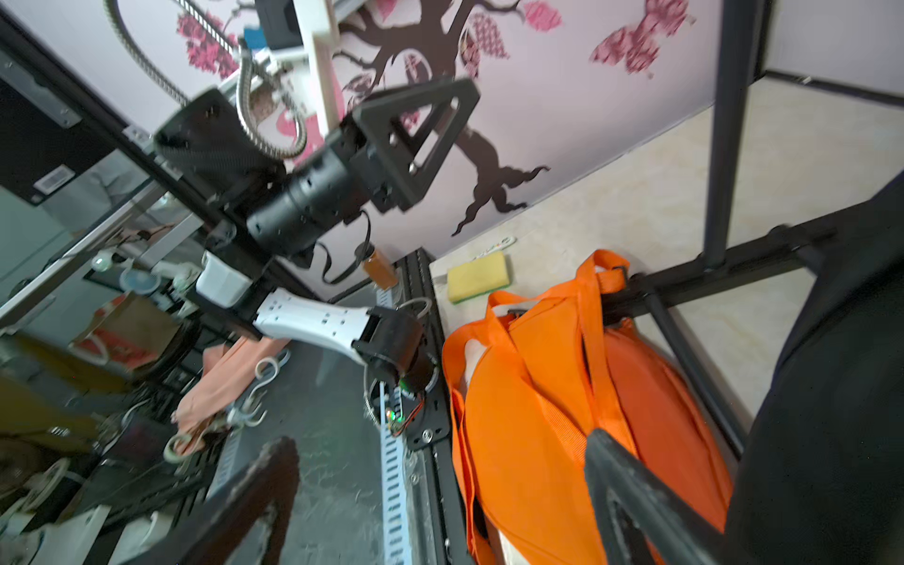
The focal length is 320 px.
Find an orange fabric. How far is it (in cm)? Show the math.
Pixel: (566, 377)
Edge pixels: (453, 449), (683, 382)
Size in pixels = √((683 - 453)² + (449 - 382)²) = 240 px
Actual size ≈ 26.6 cm
Depth = focal length · actual size / size in pixels = 320 · 26.6 / 240 = 35.5 cm
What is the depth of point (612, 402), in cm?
34.1
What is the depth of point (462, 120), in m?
0.215
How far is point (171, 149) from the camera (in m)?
0.218
